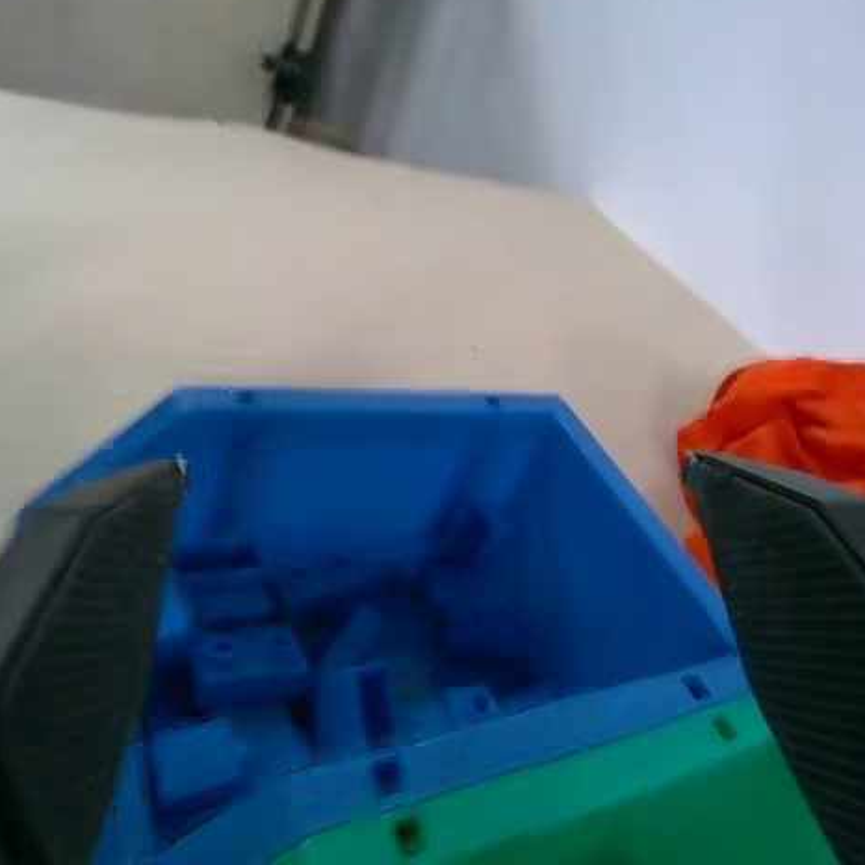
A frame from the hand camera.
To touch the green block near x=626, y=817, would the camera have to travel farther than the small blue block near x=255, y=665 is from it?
No

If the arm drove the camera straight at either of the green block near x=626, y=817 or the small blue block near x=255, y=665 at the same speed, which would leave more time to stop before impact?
The small blue block

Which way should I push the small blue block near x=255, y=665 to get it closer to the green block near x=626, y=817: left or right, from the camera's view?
Right

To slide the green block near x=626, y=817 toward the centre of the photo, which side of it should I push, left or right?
Right

